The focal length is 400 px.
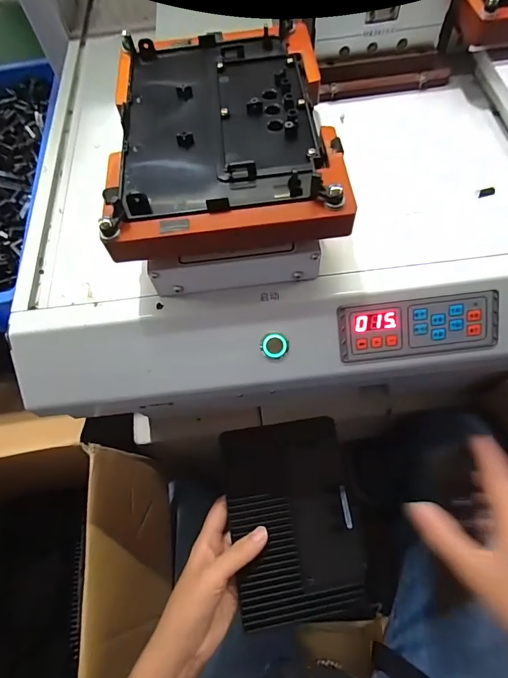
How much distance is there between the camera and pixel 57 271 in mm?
315

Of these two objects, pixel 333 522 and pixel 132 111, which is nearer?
pixel 132 111

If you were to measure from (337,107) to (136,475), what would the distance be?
1.623 ft

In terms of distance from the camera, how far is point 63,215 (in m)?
0.34

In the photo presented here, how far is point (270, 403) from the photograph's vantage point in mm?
620

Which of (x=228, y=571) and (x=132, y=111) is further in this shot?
(x=228, y=571)

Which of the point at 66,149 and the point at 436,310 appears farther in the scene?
the point at 66,149

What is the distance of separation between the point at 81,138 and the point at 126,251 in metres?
0.21

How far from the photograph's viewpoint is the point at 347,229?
10.10 inches

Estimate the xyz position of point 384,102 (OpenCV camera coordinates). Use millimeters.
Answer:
(126, -229, 382)

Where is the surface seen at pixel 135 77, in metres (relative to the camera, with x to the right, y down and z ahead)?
(-0.094, -0.209, 0.316)

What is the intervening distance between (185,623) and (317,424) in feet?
0.72

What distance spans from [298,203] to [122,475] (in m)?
0.41

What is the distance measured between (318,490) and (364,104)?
38.9cm

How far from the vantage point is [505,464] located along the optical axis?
0.33 m

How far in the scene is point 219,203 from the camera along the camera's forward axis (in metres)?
0.25

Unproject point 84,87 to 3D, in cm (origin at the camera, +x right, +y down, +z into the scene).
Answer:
(-18.3, -27.1, 42.7)

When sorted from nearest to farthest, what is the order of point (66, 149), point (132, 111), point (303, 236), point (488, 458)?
point (303, 236), point (132, 111), point (488, 458), point (66, 149)

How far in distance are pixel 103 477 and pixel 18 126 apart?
479 mm

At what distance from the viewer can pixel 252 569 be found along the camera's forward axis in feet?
1.26

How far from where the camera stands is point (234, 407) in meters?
0.62

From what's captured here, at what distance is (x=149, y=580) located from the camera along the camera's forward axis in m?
0.46

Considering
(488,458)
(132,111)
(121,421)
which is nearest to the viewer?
(132,111)
